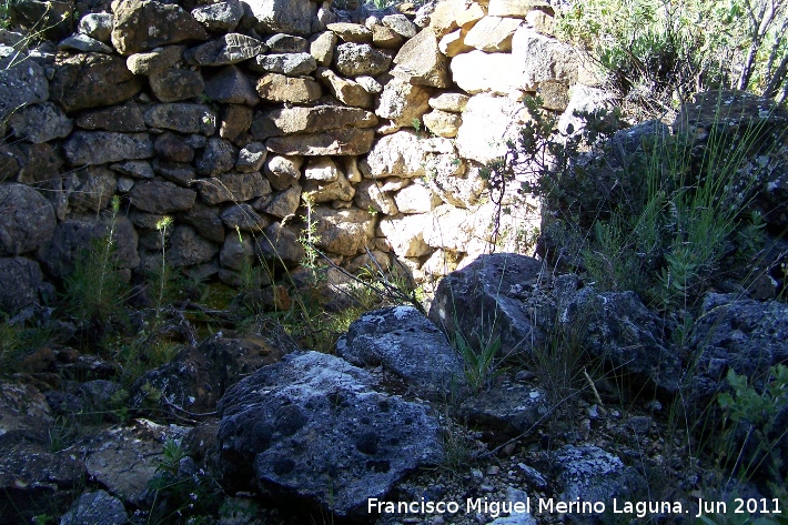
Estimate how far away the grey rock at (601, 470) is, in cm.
199.6
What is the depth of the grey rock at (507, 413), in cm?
221.1
